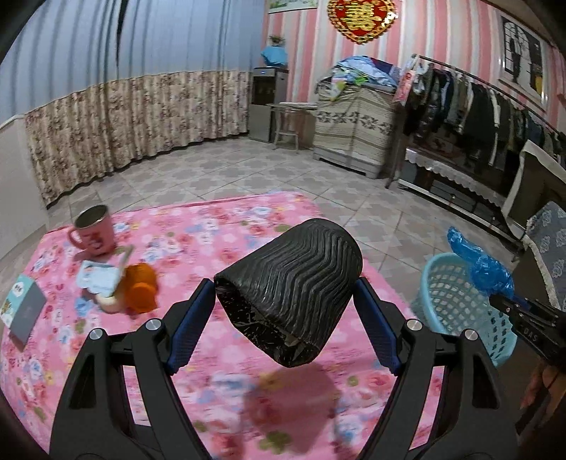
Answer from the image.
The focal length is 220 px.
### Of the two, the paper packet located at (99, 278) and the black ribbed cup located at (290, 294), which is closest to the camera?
the black ribbed cup

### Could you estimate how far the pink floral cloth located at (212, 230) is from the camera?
378 millimeters

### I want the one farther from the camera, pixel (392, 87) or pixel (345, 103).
pixel (345, 103)

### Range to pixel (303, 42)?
2030 millimeters

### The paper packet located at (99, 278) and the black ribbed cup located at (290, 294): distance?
306 millimeters

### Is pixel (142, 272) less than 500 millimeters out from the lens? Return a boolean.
true

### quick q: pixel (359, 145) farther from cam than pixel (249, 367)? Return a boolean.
true

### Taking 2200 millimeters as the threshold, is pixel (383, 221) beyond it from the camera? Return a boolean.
false

